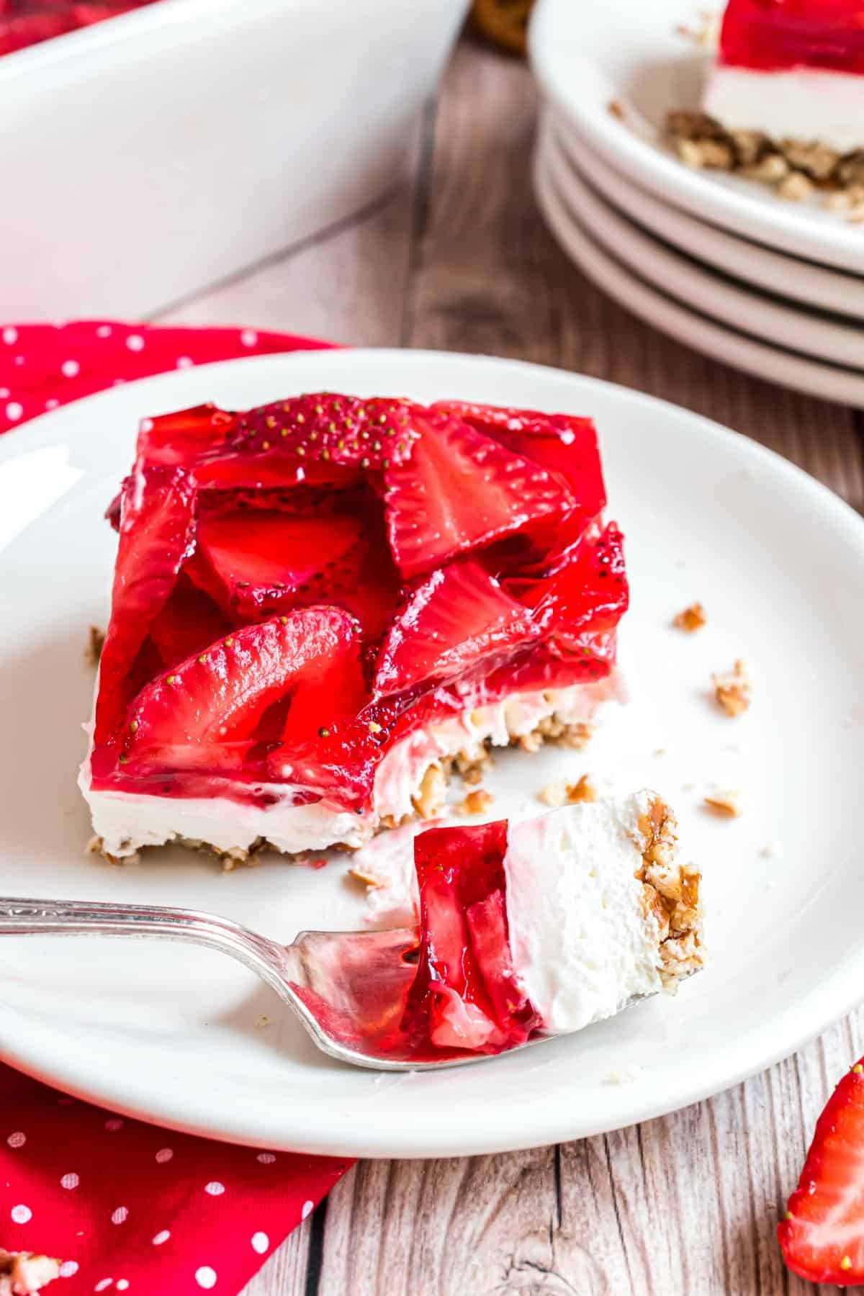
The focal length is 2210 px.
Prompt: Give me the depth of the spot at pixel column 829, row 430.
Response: about 40.5cm

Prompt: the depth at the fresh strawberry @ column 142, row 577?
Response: about 30.8cm

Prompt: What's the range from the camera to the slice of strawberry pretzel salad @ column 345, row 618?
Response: about 30.1cm

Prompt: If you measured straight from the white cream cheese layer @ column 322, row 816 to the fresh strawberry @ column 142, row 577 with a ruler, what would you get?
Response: about 4.2cm

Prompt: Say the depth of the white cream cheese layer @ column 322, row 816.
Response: about 30.2cm

